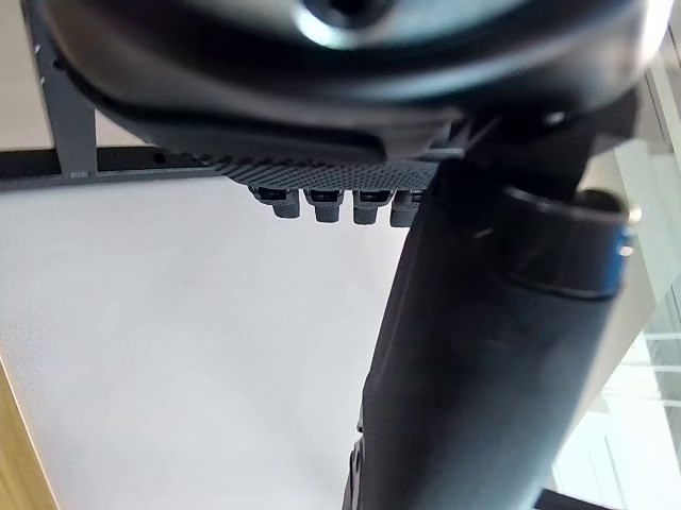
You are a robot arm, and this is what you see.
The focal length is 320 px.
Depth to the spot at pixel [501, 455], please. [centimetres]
6.4 centimetres
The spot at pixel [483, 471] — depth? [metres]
0.065 metres
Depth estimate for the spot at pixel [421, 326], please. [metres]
0.063 metres
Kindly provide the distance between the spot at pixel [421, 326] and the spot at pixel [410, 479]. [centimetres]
3.6 centimetres
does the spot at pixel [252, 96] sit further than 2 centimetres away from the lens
Yes
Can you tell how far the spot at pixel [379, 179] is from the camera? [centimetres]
7.1 centimetres
